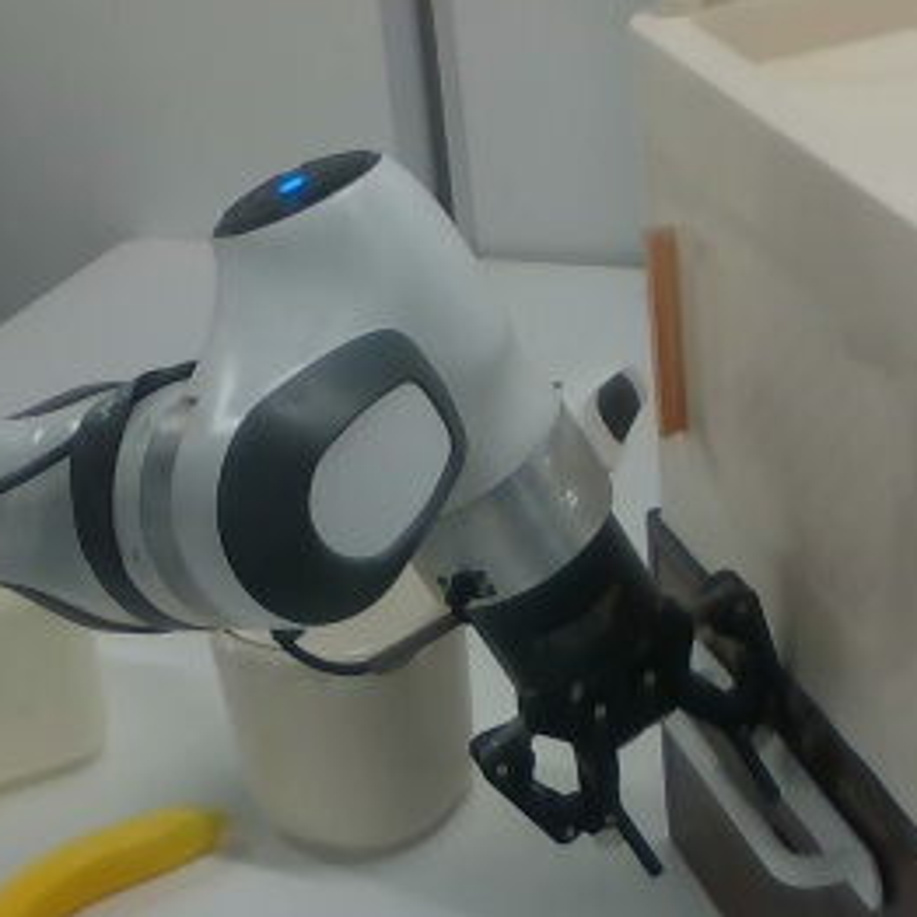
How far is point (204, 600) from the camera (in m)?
0.763
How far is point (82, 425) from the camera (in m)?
0.801
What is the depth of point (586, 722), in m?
0.903
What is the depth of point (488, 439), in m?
0.803
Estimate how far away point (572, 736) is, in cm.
90.8
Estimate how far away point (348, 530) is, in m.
0.740
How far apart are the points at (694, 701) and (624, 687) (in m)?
0.032
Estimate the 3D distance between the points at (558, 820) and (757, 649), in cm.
11.3
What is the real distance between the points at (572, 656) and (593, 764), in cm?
6.9
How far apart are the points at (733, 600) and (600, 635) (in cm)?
7.6
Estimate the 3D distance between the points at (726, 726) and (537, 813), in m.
0.091
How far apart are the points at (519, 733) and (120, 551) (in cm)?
21.4
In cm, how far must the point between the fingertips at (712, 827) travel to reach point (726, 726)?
6.0
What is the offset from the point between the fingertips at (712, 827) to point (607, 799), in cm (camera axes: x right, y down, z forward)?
-5.1, -1.4, -3.6
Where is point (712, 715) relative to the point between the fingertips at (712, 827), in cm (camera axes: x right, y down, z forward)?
-0.7, -5.0, -4.8
